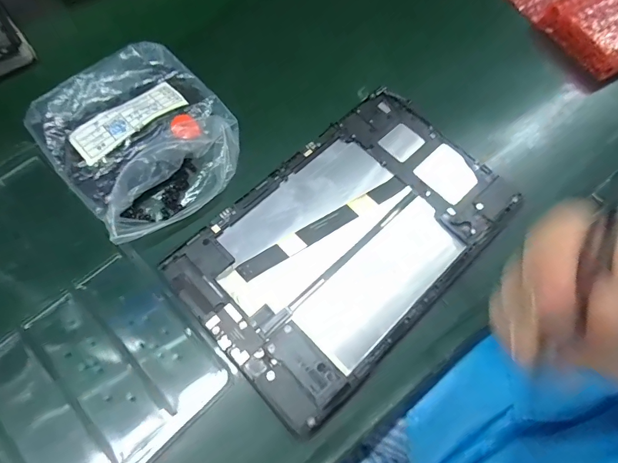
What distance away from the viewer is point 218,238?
28.3 cm

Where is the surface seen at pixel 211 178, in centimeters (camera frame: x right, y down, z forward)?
(-8.2, -4.5, 33.1)

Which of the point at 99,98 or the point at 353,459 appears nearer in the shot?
the point at 99,98

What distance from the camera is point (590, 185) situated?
13.27 inches

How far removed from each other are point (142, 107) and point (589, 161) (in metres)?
0.40

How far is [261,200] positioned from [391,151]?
0.11m

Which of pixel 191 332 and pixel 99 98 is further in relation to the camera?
pixel 99 98

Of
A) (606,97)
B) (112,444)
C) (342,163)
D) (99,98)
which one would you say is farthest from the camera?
(606,97)

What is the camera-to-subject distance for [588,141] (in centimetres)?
36.4

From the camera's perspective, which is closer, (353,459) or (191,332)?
(191,332)

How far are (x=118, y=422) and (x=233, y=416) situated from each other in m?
0.07

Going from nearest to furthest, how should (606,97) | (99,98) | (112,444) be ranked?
(112,444)
(99,98)
(606,97)

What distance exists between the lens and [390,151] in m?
0.32

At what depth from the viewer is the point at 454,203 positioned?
0.30 meters

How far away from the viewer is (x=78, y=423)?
256 mm

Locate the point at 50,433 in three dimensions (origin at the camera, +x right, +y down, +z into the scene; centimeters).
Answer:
(-16.6, 13.0, 25.2)

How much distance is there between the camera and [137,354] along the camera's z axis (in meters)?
0.27

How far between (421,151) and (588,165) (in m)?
0.16

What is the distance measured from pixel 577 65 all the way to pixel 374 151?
0.26 m

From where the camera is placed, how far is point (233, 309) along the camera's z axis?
0.859ft

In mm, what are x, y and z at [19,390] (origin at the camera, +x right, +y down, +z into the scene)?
(-192, 106, 261)

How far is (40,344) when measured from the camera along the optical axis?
27.5 centimetres

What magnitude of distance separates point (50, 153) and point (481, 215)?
1.151 feet
